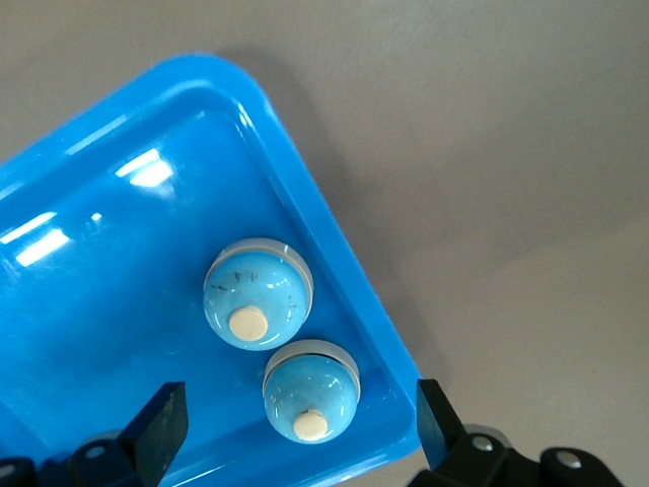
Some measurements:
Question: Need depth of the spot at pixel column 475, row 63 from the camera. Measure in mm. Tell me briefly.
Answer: Maybe 203 mm.

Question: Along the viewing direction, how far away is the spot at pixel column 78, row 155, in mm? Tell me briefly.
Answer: Somewhere near 186 mm.

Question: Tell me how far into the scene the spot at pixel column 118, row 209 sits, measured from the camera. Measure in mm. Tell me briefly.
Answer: About 225 mm.

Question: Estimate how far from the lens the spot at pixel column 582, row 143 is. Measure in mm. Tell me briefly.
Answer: Estimated at 216 mm.

